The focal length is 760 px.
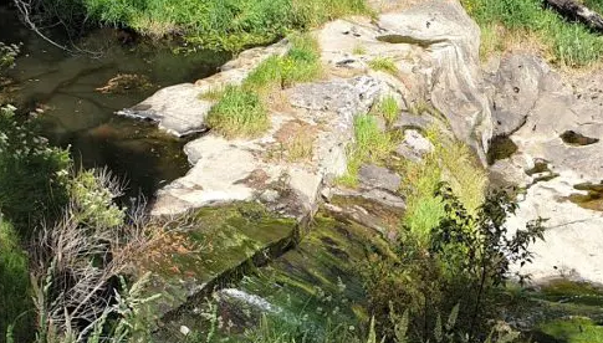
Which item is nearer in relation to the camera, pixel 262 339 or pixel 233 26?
pixel 262 339

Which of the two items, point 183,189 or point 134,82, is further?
point 134,82

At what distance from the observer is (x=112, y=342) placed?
106 inches

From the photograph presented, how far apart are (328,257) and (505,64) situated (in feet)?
26.9

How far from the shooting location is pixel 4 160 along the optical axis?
5937mm

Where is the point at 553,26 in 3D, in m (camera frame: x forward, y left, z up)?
(14.53, -4.79, 2.73)

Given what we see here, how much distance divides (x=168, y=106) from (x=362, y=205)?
362cm

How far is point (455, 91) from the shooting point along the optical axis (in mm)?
11830

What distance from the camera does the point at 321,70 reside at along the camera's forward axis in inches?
425

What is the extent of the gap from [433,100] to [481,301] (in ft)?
20.3

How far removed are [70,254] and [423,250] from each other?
270 centimetres

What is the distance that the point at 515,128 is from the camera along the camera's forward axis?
1269 cm

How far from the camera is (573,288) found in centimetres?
798

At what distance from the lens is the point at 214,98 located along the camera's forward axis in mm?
10114

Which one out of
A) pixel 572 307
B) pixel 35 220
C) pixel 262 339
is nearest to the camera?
pixel 262 339

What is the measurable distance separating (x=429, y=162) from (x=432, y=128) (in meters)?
1.04

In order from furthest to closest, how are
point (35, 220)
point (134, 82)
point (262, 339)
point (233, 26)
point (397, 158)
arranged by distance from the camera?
1. point (233, 26)
2. point (134, 82)
3. point (397, 158)
4. point (35, 220)
5. point (262, 339)

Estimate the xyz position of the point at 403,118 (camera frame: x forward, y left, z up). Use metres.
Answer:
(10.02, -1.34, 0.68)

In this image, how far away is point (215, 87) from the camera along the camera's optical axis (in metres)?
10.5

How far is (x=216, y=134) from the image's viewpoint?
29.9 feet

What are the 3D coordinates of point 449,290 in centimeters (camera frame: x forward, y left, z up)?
(524, -103, -83)

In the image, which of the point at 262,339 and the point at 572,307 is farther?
the point at 572,307

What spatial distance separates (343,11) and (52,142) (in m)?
6.41
